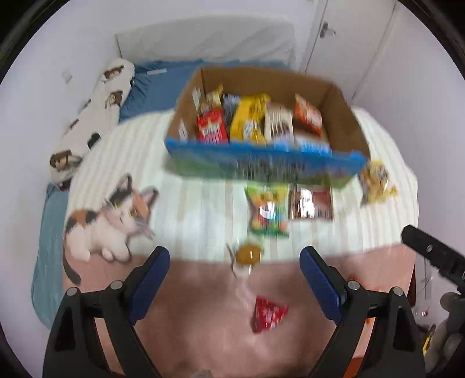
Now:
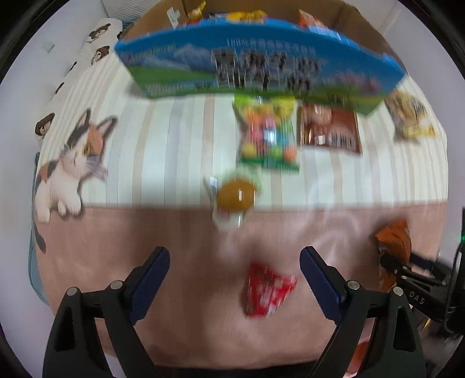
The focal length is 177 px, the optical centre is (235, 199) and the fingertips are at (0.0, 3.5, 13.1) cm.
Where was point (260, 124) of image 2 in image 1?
[263, 206]
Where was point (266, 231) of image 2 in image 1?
[267, 276]
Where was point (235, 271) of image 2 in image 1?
[247, 303]
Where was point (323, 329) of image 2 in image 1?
[311, 342]
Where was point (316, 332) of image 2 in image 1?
[305, 346]
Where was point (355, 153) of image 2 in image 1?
[328, 220]
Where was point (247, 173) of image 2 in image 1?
[255, 240]
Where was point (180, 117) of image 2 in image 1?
[208, 198]
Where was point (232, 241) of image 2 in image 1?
[245, 283]
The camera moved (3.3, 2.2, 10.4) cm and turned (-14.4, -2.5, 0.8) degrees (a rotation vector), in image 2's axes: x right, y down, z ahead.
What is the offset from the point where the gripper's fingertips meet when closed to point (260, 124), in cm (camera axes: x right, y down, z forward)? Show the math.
In image 1: (263, 206)
Lens distortion: too large to triangulate
Depth by eye ≈ 18.6 cm
Right of the camera ≈ 2.8 cm
Down from the camera ≈ -8.5 cm
Offset = (right, down, depth) - fingertips = (2.8, -8.5, 18.6) - (0.0, 3.5, 13.1) = (2.8, -12.0, 5.5) cm
Between the fingers? no
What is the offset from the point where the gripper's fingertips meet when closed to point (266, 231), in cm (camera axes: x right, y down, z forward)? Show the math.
In image 1: (267, 276)
Lens distortion: small
With the camera's turn undone = (267, 276) rotated by (14.4, 2.5, -0.8) degrees = (273, 227)
Disparity in x = 273 - 266 = 7 px, too small to triangulate
Depth by eye ≈ 18.6 cm
Right of the camera ≈ 3.4 cm
Down from the camera ≈ 3.5 cm
Offset = (right, down, depth) - fingertips = (3.4, 3.5, 18.6) - (0.0, 3.5, 13.1) = (3.4, 0.0, 5.5) cm
Between the fingers? no
